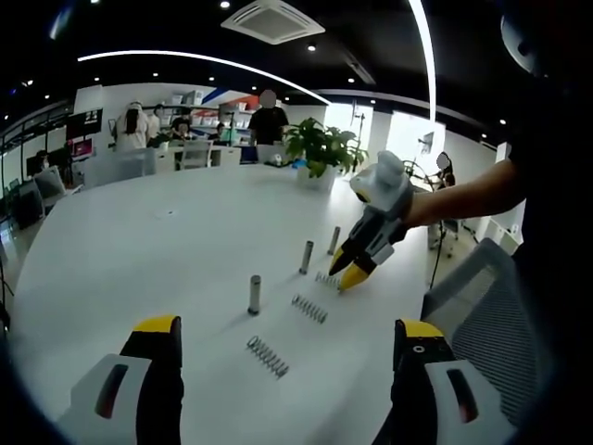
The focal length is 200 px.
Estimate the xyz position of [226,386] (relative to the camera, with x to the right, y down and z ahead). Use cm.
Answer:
(-6.3, 14.9, 13.7)

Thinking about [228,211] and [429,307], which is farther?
[228,211]

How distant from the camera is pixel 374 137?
173.43 inches

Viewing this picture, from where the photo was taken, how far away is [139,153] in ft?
2.603

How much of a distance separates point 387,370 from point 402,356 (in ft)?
0.522

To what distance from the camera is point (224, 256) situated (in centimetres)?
33.2

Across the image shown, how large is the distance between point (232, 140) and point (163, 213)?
3.756 m

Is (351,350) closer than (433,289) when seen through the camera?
Yes

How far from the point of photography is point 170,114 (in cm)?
353.0

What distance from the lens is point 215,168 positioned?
1.097 m

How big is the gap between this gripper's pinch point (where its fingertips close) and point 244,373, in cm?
10.7

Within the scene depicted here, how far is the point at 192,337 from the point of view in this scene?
0.178 metres

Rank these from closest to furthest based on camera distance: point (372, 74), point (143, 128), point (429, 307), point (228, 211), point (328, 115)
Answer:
point (429, 307), point (228, 211), point (143, 128), point (372, 74), point (328, 115)

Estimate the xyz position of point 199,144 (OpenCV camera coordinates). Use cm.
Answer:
(-136.8, -128.5, 247.6)

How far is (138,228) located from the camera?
1.163 feet

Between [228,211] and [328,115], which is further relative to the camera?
[328,115]

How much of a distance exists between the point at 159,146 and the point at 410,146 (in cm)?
528.6

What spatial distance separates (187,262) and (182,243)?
0.068m

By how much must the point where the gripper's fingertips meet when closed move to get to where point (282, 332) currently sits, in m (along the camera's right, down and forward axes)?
(-0.015, 0.062, 0.096)

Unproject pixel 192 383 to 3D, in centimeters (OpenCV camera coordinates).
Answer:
(-9.7, 14.8, 12.9)

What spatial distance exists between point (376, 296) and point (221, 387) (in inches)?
10.31

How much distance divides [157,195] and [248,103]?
5.520 metres

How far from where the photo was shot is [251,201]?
610 millimetres

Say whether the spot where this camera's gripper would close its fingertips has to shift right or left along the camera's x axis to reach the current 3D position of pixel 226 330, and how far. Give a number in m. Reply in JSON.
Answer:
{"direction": "left", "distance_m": 0.080}

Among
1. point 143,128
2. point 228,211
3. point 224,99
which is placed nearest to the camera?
point 228,211

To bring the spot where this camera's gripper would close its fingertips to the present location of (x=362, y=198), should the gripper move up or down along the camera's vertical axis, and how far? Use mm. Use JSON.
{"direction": "up", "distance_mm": 103}

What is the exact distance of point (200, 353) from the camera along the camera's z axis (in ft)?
0.534
